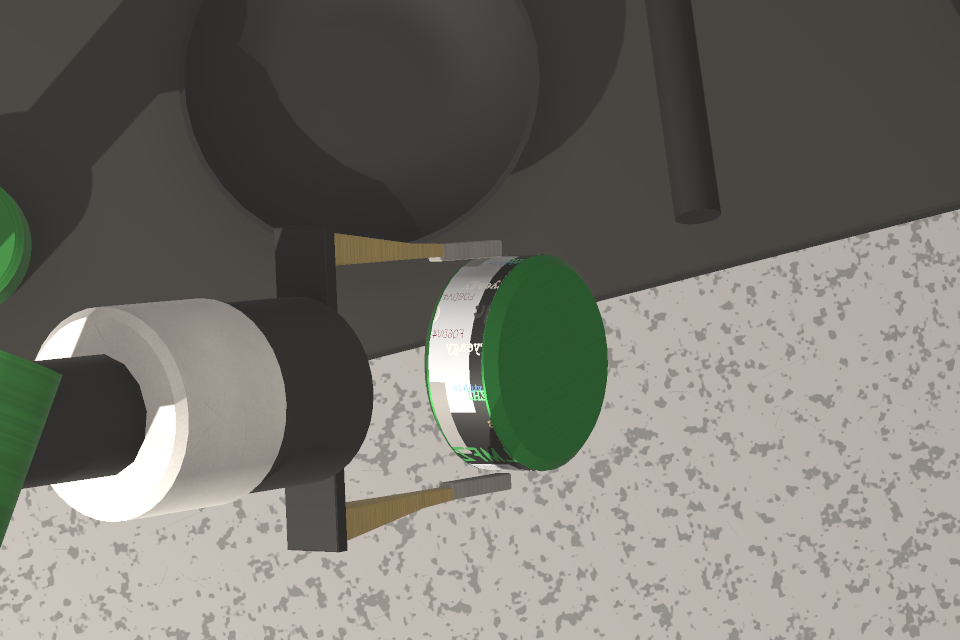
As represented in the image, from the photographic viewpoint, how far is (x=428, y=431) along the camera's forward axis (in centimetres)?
236.5

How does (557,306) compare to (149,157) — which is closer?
(557,306)

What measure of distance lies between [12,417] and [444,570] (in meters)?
1.359

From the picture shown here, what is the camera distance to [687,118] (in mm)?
1521

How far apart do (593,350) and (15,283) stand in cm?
42.2

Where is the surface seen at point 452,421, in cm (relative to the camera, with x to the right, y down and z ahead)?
(-1.1, 3.9, 125.7)

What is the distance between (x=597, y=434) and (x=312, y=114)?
0.772 metres

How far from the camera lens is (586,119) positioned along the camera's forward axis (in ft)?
5.378

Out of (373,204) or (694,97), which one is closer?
(694,97)

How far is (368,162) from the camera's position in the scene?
5.356ft

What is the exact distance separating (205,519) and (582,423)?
110.0 centimetres

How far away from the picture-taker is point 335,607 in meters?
2.351

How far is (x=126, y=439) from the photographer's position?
1.065 m

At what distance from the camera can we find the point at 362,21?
64.57 inches

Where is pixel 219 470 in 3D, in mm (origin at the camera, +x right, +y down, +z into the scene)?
(-87, 50, 1088)

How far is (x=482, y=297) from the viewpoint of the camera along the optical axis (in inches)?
49.28
